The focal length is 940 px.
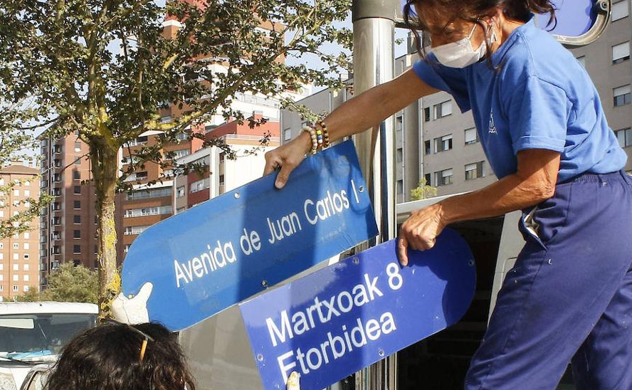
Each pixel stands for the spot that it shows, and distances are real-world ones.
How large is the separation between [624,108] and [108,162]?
1542 inches

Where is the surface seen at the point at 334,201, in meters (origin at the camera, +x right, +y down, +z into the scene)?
(0.05, 0.02, 2.53)

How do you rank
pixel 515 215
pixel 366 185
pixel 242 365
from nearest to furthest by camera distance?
pixel 366 185
pixel 515 215
pixel 242 365

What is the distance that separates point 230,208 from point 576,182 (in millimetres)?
878

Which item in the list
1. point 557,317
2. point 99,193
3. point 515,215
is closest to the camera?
point 557,317

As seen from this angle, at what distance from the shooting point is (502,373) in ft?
6.78

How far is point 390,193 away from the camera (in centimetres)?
262

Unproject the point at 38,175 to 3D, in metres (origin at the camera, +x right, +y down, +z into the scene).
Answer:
(-4.76, -0.34, 16.26)

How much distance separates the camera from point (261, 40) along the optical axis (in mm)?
12632

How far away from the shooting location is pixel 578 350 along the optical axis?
227cm

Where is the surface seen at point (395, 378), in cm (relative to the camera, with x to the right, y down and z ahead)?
(22, 50, 255)

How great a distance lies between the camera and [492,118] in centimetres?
223

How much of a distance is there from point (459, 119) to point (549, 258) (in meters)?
57.2

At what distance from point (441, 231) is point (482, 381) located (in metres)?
0.41

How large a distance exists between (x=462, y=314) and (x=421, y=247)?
243 millimetres

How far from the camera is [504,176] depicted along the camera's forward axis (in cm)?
224

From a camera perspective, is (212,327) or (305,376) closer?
(305,376)

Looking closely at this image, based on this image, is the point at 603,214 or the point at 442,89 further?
the point at 442,89

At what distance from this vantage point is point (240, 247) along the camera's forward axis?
2.43 meters

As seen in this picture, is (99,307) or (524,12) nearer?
(524,12)

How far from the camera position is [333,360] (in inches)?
91.3

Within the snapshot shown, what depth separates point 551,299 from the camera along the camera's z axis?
81.9 inches

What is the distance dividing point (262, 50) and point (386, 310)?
34.9 feet
